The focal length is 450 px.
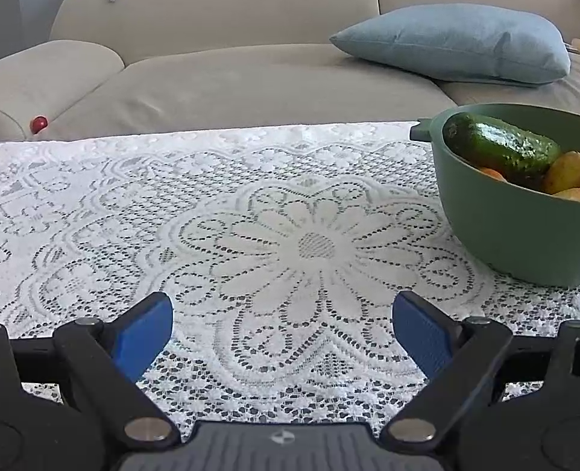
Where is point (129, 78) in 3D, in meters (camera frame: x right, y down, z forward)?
(-0.336, -0.322, 0.855)

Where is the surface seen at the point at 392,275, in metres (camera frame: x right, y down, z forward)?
(0.070, 0.028, 0.304)

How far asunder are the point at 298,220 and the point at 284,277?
0.07m

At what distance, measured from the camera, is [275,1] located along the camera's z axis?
3.769 feet

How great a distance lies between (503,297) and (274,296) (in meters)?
0.15

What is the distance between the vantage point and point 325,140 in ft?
1.71

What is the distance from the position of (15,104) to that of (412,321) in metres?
0.84

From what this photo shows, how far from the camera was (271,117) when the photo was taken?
2.021ft

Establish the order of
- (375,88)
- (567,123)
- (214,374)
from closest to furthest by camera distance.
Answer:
(214,374)
(567,123)
(375,88)

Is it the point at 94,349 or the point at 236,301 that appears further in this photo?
the point at 236,301

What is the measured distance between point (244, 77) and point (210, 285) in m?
0.56

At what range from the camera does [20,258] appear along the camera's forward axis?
1.090 ft

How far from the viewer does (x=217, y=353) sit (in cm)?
25.0

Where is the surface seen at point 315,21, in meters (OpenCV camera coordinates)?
(0.073, -0.597, 1.164)

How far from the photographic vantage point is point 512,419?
0.200ft

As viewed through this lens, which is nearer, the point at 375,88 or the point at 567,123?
the point at 567,123

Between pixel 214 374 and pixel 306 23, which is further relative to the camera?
pixel 306 23

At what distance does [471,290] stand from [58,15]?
1.39 meters

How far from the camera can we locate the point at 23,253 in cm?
33.6

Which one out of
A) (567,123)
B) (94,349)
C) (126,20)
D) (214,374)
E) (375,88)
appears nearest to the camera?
(94,349)

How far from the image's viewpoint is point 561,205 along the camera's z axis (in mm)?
216

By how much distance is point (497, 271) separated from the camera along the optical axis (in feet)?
0.98

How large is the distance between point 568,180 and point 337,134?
11.78 inches
